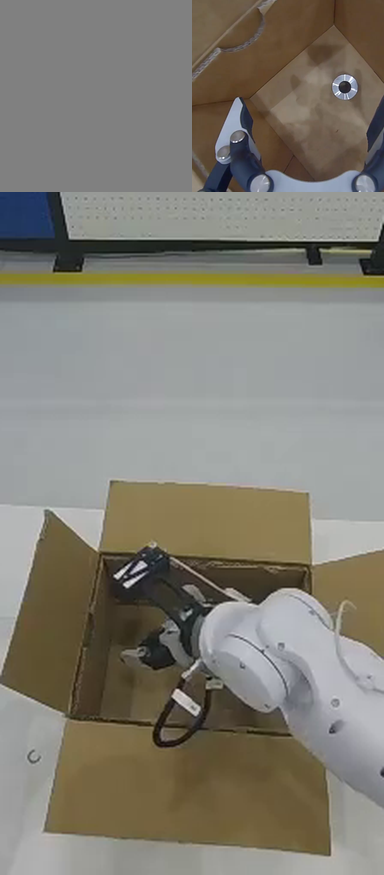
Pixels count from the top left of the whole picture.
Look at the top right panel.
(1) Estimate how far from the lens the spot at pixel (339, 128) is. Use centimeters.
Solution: 25.7 cm
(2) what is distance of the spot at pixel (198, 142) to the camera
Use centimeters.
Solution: 16.9 cm
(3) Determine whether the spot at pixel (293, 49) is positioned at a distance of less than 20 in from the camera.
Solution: yes
